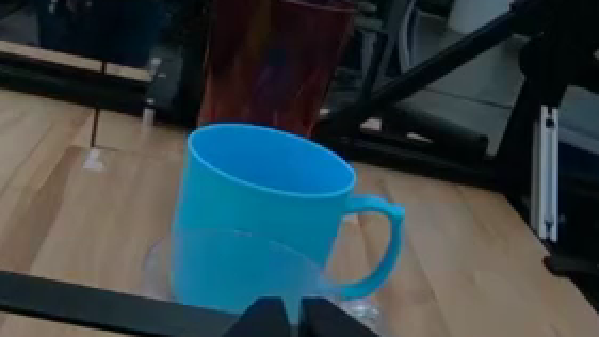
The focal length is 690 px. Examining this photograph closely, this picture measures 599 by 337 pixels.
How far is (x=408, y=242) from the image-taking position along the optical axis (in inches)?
24.96

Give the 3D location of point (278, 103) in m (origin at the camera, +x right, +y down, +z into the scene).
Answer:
(-0.018, -0.050, 0.548)

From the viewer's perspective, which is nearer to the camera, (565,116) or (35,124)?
(35,124)

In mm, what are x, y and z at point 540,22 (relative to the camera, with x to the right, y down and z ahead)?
(251, -152, 764)

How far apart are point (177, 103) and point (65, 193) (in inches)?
9.10

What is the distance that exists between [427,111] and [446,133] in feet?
0.12

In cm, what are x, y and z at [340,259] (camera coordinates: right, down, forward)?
(3.1, 7.4, 56.4)

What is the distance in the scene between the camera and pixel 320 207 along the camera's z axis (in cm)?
32.3

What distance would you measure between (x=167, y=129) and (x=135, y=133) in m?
0.04

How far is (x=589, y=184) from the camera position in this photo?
0.83m

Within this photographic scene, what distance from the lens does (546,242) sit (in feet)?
2.35

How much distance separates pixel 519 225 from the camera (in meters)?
0.74

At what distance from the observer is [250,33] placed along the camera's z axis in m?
0.53

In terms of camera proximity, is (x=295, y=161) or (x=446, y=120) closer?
(x=295, y=161)

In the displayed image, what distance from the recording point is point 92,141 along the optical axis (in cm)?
66.3

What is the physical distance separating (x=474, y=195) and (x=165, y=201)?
0.38 metres

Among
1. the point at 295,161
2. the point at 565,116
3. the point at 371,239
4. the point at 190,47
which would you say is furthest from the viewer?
the point at 565,116

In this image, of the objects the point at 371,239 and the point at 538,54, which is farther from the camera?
the point at 538,54

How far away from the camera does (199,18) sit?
0.72 meters

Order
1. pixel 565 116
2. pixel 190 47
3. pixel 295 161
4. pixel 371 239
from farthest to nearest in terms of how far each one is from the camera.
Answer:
pixel 565 116
pixel 190 47
pixel 371 239
pixel 295 161

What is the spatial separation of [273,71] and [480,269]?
0.832ft

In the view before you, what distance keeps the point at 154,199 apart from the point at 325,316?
1.639 ft

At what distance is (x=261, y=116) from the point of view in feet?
1.82
